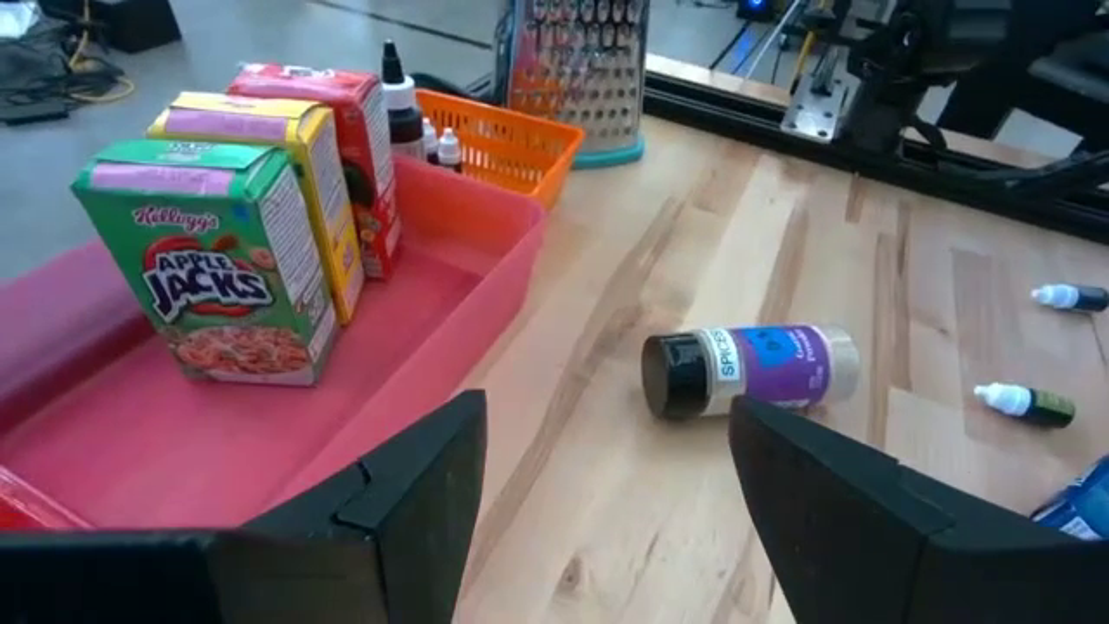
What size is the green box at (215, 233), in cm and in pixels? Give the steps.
Physical size ≈ 13.1 cm
Edge pixels: (160, 141), (305, 383)
Size in the image = √((305 − 160)² + (383 − 141)²) = 282 px
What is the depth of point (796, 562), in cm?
8.3
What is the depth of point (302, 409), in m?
0.297
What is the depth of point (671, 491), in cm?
28.2
